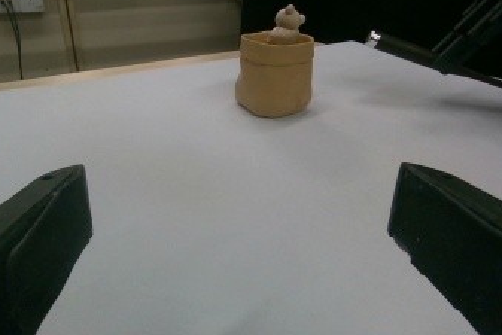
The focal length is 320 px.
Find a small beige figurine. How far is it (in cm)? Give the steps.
Location: (289, 18)
Opposite edges: (276, 22), (299, 31)
Size in the image = √((299 - 276)² + (31 - 22)²) = 25 px
Physical size ≈ 2.6 cm
Depth = focal length · physical size / size in the image = 320 · 2.6 / 25 = 33.3 cm
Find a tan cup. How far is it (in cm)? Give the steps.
Location: (273, 85)
Opposite edges: (240, 73), (312, 76)
Size in the image = √((312 - 240)² + (76 - 73)²) = 72 px
Physical size ≈ 7.6 cm
Depth = focal length · physical size / size in the image = 320 · 7.6 / 72 = 33.8 cm
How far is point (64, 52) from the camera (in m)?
1.409
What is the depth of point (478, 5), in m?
0.354
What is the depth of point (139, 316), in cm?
16.0
